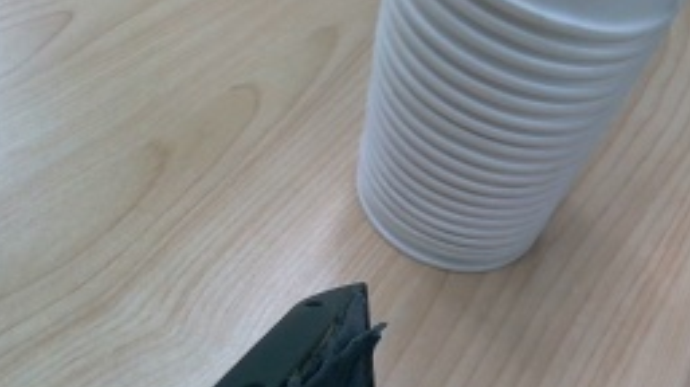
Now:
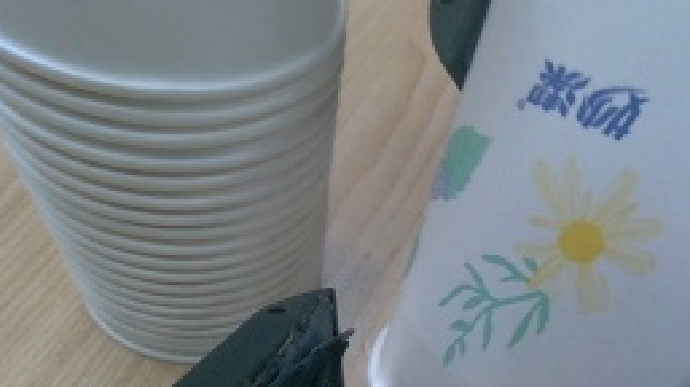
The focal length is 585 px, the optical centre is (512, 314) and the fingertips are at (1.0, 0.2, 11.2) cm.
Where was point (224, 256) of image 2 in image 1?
[513, 175]
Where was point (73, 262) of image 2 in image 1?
[373, 134]
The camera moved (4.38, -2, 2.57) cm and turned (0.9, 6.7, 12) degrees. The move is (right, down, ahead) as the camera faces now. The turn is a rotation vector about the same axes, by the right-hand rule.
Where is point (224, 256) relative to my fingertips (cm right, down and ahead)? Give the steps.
Match in image 1: (513, 175)
Lens distortion: small
Without the rotation = (513, 175) rotated by (-0.9, -6.7, -12) degrees = (417, 193)
Parallax in x = 417 − 224 = 193 px
Pixels from centre = 417 − 512 = -95 px
Depth = (focal length × move right − pixels from centre × move ahead) / parallax = (585 × 4.38 − (-95) × 2.57) / 193 = (2562.3 − (-244.15)) / 193 = 2806.45 / 193 = 14.5 cm
Right of the camera = (x − centre x) × depth / focal length = (224 − 512) × 14.5 / 585 = -7.1 cm
Down from the camera = (y − centre y) × depth / focal length = (256 − 314) × 14.5 / 585 = -1.4 cm
Offset = (right, down, depth) − fingertips = (-7.1, -1.4, 14.5) − (1.0, 0.2, 11.2) = (-8.1, -1.6, 3.3) cm
Between the fingers? no
